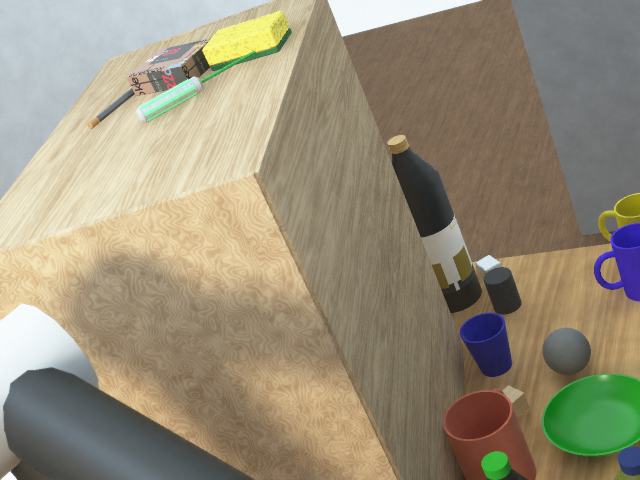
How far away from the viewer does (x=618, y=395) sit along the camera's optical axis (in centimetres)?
133.1

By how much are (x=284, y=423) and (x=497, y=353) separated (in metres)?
0.545

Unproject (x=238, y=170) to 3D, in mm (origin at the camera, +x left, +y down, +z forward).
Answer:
(71, -61, 864)

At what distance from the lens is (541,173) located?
3.790m

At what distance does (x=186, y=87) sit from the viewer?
3.532ft

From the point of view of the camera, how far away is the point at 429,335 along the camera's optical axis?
52.71 inches

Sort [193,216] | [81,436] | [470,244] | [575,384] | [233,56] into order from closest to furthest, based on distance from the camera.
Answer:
[81,436], [193,216], [233,56], [575,384], [470,244]

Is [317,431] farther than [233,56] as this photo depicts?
No

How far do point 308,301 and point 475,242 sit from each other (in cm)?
271.0

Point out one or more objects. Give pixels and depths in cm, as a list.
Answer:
- cup (490,350): 144.0 cm
- screwdriver (178,94): 107.3 cm

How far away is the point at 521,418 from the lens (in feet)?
4.524

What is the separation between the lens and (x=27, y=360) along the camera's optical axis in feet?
2.530

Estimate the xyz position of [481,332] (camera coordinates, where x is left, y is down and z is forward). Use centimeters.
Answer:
(-24.3, 13.9, 149.5)

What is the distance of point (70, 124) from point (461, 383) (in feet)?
2.224

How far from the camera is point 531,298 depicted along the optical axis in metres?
1.601

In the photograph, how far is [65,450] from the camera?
2.346 ft

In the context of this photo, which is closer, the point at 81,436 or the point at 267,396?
the point at 81,436

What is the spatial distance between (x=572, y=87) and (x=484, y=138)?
1.187 metres
